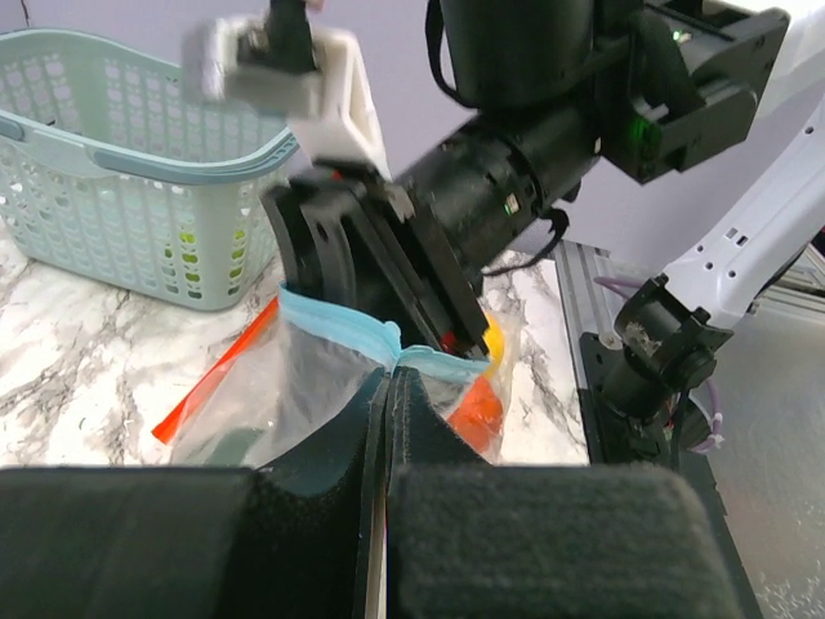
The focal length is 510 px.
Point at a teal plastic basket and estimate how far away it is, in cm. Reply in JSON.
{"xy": [133, 183], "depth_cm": 39.1}
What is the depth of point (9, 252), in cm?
50.2
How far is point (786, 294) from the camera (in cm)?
81.0
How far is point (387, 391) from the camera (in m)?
0.121
